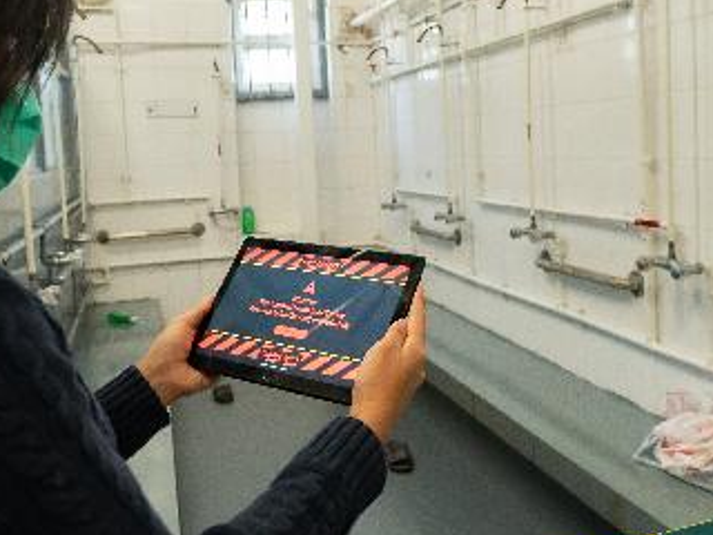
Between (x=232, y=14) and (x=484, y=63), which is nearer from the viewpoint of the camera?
(x=484, y=63)

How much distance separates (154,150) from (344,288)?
174 inches

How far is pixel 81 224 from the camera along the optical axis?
5.03 m

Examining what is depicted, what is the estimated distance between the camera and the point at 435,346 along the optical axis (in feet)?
13.1

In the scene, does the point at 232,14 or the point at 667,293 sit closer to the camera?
the point at 667,293

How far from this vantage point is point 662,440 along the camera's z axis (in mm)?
2434

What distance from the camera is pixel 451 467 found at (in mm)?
3200

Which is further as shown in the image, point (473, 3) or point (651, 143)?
point (473, 3)

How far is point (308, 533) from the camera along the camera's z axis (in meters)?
0.68

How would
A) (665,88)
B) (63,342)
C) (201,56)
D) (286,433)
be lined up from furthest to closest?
(201,56), (286,433), (665,88), (63,342)

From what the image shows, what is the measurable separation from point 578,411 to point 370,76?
3.31m

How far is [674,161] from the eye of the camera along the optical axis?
2545 mm

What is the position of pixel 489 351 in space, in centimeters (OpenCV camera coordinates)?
(65, 40, 382)

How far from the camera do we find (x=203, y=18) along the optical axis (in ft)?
17.2

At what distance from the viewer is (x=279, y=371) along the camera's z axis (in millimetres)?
1067

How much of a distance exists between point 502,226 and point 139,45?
9.20ft

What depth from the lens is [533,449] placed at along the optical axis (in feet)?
9.24

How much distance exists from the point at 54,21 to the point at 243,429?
3.31m

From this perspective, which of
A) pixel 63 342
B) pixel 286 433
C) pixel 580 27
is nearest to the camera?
pixel 63 342

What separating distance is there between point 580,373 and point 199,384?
2.50m

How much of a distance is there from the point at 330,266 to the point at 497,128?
275cm

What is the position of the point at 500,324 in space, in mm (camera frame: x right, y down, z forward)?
(752, 283, 4048)

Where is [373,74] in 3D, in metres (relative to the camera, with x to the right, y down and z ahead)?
(0.13, -1.39, 5.49)
